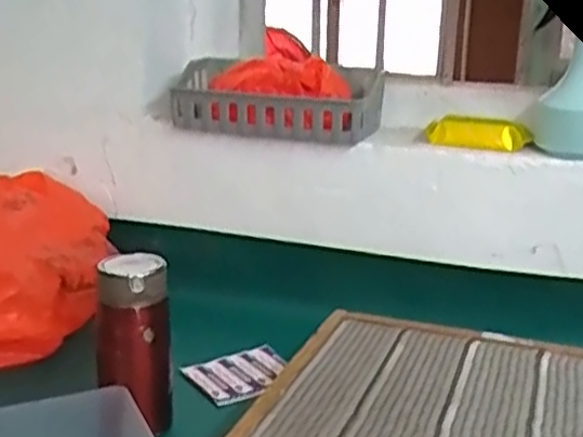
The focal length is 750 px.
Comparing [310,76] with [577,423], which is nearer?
[577,423]

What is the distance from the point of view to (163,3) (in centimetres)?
98.2

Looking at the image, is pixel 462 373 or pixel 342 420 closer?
pixel 342 420

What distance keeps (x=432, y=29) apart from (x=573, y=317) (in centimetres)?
66.3

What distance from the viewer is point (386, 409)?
1.930 ft

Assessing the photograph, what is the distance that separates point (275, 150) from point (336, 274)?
0.171 m

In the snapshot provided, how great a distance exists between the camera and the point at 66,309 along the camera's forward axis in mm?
842

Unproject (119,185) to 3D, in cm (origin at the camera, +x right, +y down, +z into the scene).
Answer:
(-24.1, -4.6, 105.6)

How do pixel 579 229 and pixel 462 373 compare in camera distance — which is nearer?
pixel 462 373

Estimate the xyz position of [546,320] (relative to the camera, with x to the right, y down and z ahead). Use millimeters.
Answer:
(305, 122, 890)

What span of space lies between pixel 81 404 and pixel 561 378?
0.410 m

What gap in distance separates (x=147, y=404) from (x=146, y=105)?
1.539 ft

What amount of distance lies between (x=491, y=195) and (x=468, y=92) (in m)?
0.170

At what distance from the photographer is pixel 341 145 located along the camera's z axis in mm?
892

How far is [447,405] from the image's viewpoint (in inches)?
23.43

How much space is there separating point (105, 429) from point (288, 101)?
428 mm

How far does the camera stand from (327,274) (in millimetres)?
925

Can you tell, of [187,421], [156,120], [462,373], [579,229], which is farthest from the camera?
[156,120]

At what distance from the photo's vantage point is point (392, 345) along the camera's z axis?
0.699 m

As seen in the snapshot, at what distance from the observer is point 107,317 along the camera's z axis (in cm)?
64.8

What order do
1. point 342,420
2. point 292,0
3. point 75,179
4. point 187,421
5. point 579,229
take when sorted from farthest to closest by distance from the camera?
point 292,0, point 75,179, point 579,229, point 187,421, point 342,420

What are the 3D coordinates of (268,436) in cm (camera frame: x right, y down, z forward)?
(-1.6, 15.8, 54.4)

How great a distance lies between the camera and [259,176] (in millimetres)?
946
